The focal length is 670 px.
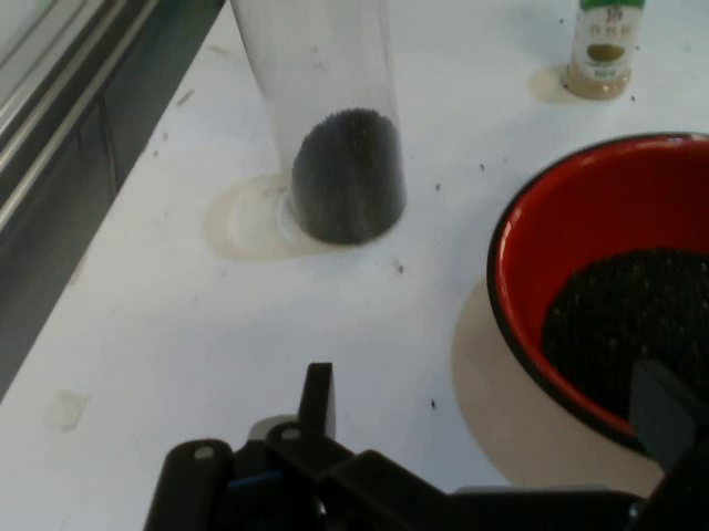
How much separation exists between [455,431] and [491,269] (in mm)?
73

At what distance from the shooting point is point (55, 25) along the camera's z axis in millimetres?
556

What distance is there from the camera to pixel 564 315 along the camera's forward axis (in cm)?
31.3

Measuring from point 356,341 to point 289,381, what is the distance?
37 millimetres

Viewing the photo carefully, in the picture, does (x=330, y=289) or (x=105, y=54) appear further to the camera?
(x=105, y=54)

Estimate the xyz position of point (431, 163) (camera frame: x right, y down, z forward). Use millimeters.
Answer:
(45, -61, 393)

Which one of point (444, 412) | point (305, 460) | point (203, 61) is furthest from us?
point (203, 61)

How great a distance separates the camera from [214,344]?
0.338m

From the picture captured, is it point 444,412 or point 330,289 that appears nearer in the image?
point 444,412

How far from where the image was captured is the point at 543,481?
10.78 inches

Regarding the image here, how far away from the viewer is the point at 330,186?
331 millimetres

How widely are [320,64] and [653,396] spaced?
185 mm

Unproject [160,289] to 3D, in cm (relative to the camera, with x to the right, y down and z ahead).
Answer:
(-10.5, 1.3, 36.4)

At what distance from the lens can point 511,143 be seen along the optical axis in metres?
0.394

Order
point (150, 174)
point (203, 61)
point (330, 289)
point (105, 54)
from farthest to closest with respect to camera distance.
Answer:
point (105, 54), point (203, 61), point (150, 174), point (330, 289)

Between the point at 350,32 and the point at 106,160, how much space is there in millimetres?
510

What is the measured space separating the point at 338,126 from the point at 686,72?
240 millimetres

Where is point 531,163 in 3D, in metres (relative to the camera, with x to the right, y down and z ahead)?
(0.100, -0.058, 0.382)

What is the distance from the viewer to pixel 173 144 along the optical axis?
433 millimetres

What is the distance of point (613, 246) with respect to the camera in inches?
12.91

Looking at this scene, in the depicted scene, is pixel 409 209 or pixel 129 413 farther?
pixel 409 209

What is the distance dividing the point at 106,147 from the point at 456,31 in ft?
1.339

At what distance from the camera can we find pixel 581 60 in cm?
39.3
